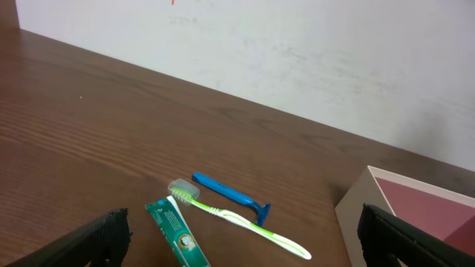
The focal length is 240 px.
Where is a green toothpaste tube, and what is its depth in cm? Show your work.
Location: (178, 233)
Endpoints: (167, 241), (189, 229)
Size in pixels = √((189 − 167)² + (241 − 229)²) = 25 px
Real size ≈ 2.4 cm
Depth = focal length × real size / size in pixels = 240 × 2.4 / 25 = 23.0 cm
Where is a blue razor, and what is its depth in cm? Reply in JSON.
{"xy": [231, 194], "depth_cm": 31.8}
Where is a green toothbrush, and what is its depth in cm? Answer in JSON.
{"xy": [237, 221], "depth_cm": 29.2}
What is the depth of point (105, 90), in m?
0.462
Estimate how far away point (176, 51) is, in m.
0.574
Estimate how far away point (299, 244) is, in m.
0.299
